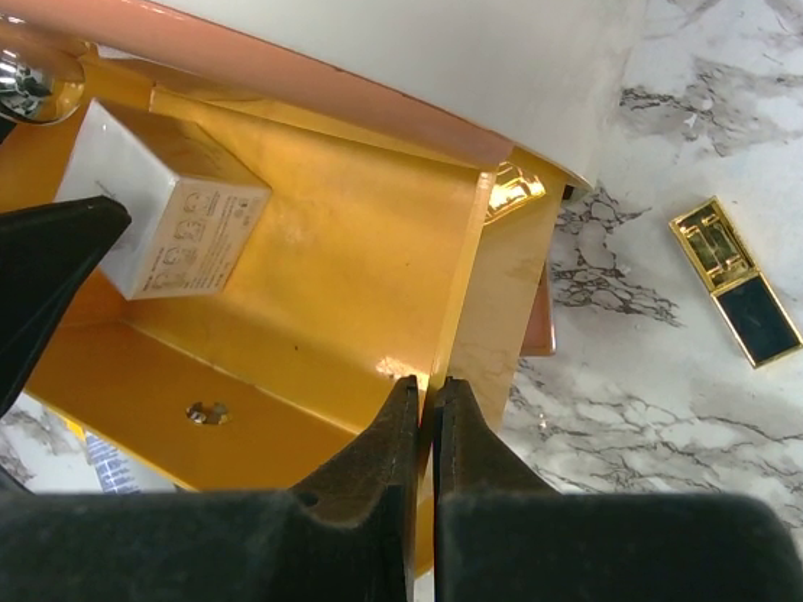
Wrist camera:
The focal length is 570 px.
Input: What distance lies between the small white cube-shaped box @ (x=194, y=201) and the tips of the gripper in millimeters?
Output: 129 millimetres.
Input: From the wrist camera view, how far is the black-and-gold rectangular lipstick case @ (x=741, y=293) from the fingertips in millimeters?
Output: 160 millimetres away.
